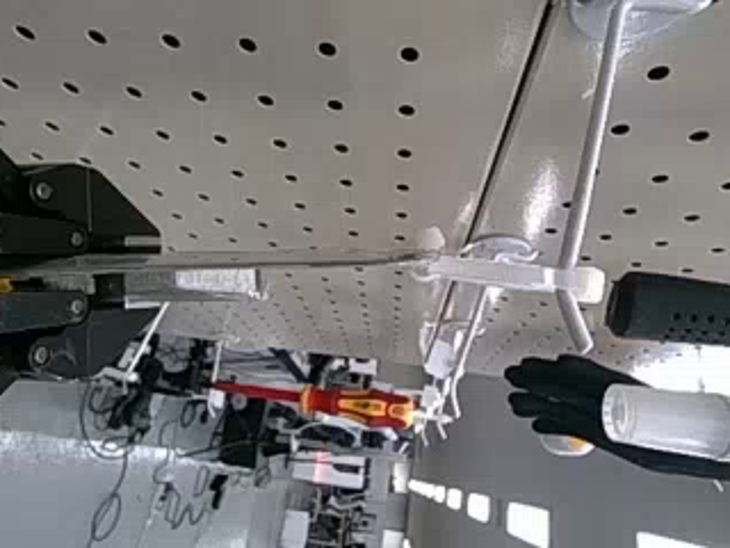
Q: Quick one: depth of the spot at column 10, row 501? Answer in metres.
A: 1.751 m
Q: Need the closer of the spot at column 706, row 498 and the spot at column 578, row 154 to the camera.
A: The spot at column 578, row 154
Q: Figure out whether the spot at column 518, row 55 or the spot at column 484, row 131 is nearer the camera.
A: The spot at column 518, row 55
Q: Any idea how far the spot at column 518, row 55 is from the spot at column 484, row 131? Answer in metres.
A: 0.040 m
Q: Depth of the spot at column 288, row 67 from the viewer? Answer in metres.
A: 0.184 m
